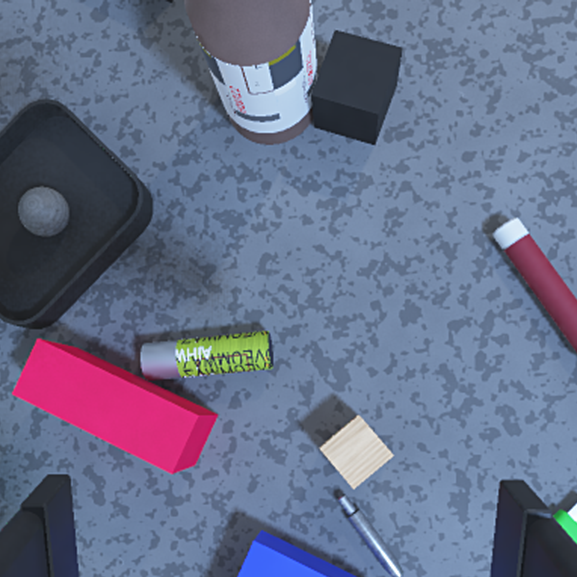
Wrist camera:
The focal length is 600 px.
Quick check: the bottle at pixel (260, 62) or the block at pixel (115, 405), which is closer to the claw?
block

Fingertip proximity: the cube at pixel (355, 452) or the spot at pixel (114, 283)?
cube at pixel (355, 452)

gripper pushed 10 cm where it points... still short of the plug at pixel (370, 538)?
yep

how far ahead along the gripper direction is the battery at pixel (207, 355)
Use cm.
19.0

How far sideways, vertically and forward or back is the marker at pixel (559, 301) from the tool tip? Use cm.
right: 13.9, up: 2.4 and forward: 18.7

